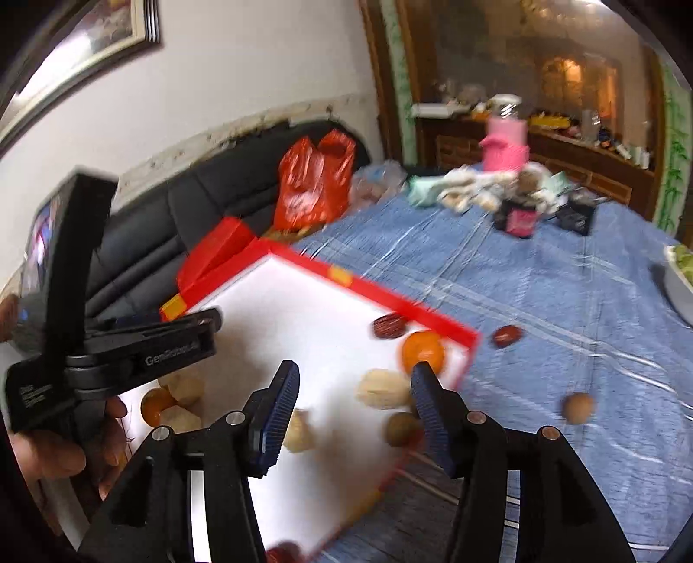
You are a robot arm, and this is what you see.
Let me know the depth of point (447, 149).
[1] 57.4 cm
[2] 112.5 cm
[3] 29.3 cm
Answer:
2
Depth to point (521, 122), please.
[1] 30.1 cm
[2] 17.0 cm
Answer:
1
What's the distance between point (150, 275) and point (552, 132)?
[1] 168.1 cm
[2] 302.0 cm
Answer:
1
